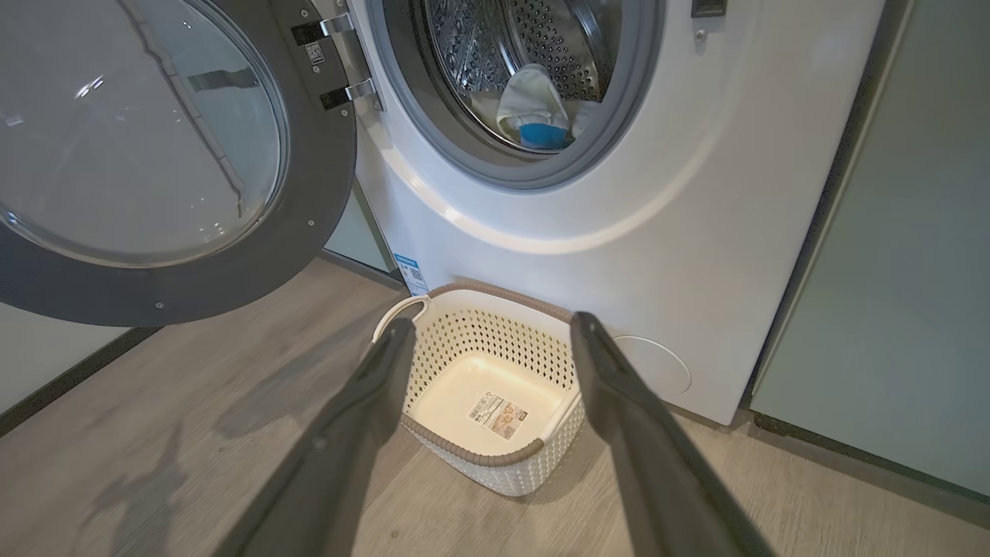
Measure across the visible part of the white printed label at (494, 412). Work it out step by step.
Real size ≈ 7.2 cm
Edge pixels: (477, 403), (519, 426)
Apparent size = √((519 - 477)² + (426 - 403)²) = 48 px
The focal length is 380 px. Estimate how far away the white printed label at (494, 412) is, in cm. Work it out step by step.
Depth = focal length × real size / apparent size = 380 × 7.2 / 48 = 57.0 cm
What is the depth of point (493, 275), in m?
0.558
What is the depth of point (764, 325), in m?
0.341
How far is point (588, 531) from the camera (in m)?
0.422
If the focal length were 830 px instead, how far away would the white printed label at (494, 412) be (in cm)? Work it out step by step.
Depth = focal length × real size / apparent size = 830 × 7.2 / 48 = 124.5 cm
